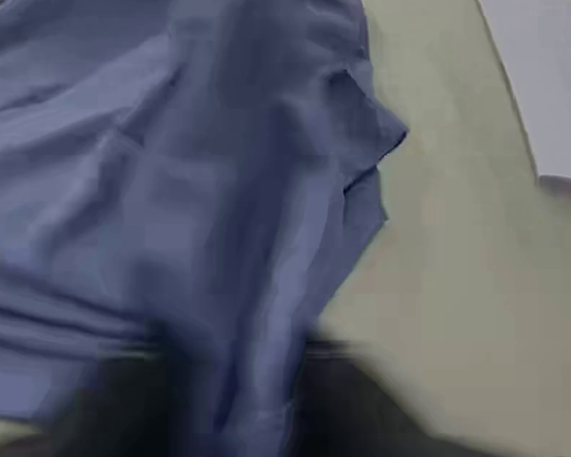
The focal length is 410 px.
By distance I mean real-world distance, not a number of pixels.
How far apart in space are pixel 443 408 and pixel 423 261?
5.5 cm

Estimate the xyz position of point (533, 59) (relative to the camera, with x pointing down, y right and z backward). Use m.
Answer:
(-0.099, 0.162, -0.218)

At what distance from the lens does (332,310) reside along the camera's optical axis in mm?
127

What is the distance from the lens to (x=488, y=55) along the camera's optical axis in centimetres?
22.0

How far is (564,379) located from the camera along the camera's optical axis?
0.126m

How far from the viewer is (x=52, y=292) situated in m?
0.127

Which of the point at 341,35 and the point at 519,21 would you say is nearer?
the point at 341,35

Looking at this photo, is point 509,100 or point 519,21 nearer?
point 509,100

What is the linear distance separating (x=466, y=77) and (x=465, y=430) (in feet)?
0.583

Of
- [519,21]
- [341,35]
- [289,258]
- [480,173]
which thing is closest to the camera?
[289,258]

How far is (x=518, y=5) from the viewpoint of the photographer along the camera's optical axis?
25.5cm

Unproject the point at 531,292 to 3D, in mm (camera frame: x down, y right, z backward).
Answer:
(28, 96, -144)

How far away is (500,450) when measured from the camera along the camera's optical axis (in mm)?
115

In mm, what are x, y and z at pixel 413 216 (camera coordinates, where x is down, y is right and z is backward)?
(-4, 52, -162)

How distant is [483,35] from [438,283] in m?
0.184

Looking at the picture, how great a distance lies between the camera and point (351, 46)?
0.202 meters

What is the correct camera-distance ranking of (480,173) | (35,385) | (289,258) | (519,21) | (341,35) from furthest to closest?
(519,21) → (341,35) → (480,173) → (289,258) → (35,385)

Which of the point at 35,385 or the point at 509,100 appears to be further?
the point at 509,100

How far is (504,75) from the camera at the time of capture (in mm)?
210

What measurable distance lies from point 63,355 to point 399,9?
273mm

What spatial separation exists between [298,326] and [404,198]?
8.6 cm

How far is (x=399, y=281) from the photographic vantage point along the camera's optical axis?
148mm

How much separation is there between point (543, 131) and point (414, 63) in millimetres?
81
